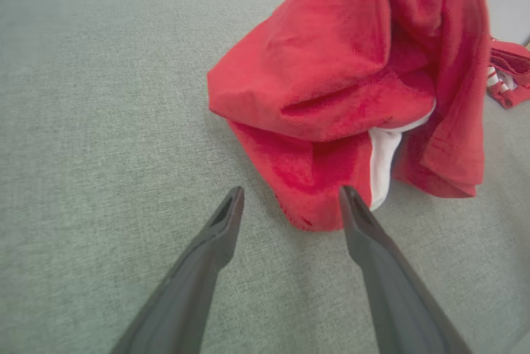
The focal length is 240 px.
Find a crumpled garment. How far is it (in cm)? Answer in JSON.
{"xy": [327, 88], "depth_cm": 9.5}
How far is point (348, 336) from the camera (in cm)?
12.6
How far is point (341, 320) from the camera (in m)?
0.128
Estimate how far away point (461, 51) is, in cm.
10.3
